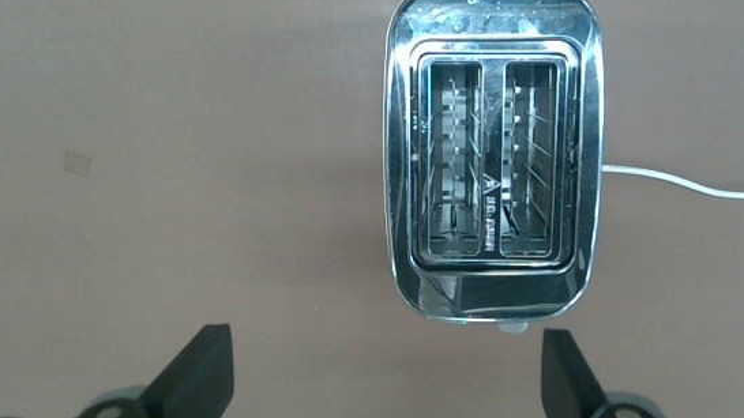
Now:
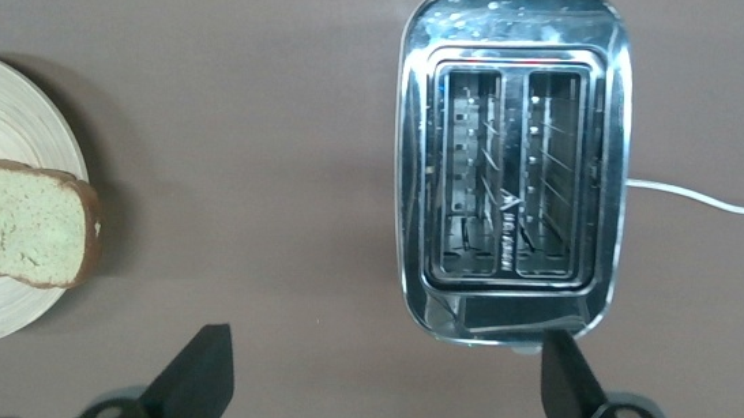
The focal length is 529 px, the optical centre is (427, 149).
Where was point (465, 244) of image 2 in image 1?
[453, 229]
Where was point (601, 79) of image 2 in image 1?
[576, 68]
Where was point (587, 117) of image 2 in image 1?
[564, 105]
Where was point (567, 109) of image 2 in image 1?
[547, 98]
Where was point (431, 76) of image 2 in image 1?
[414, 69]
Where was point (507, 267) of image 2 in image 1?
[490, 248]
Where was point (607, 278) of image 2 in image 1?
[586, 257]
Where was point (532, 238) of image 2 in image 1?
[517, 223]
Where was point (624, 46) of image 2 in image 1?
[597, 37]
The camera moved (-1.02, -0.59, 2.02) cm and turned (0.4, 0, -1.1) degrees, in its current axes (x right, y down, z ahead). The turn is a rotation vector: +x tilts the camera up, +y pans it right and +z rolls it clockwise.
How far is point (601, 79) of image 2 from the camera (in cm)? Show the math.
In image 1: (576, 68)
Lens distortion: small
Without the rotation = (576, 68) rotated by (-0.4, 0, 1.1) degrees = (577, 75)
Disparity in x = 577 − 601 = -24 px
Pixels from centre = 577 − 427 = 150 px
Depth = (focal length × move right − pixels from centre × move ahead) / disparity = (529 × (-1.02) − 150 × 2.02) / (-24) = (-539.58 − 303) / (-24) = -842.58 / (-24) = 35.1 cm
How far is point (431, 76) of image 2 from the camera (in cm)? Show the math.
In image 1: (414, 69)
Lens distortion: small
Without the rotation = (414, 69) rotated by (-0.4, 0, 1.1) degrees = (416, 73)
Disparity in x = 416 − 431 = -15 px
Pixels from centre = 416 − 427 = -11 px
Depth = (focal length × move right − pixels from centre × move ahead) / disparity = (529 × (-1.02) − (-11) × 2.02) / (-15) = (-539.58 − (-22.22)) / (-15) = -517.36 / (-15) = 34.5 cm
